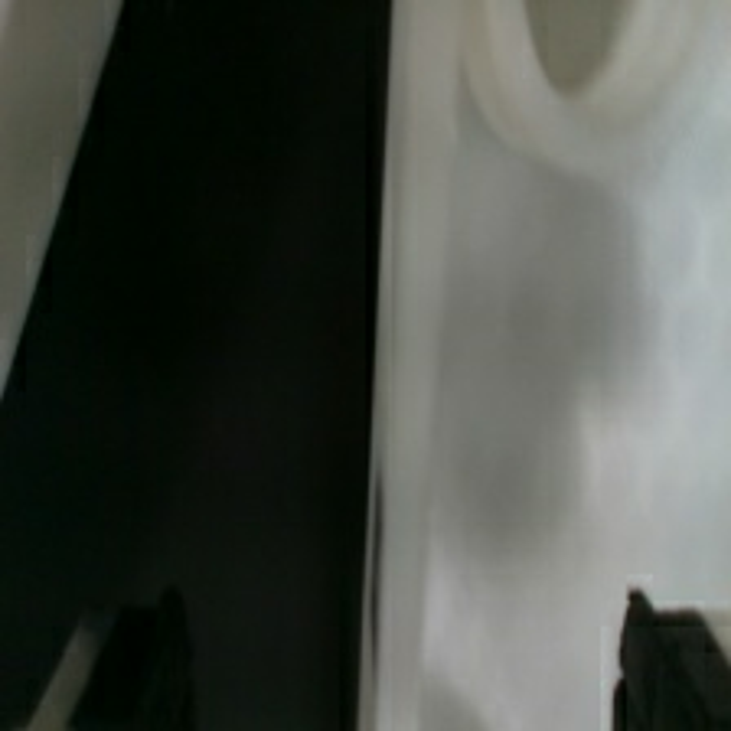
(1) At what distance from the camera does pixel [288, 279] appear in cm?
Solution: 10.8
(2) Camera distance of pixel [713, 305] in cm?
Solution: 11.2
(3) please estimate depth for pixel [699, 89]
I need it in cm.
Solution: 10.4
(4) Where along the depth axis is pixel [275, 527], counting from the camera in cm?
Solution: 11.7
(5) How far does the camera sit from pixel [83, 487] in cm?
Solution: 11.4
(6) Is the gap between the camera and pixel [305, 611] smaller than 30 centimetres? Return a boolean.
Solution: true
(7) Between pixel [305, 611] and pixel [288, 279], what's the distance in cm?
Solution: 4.5
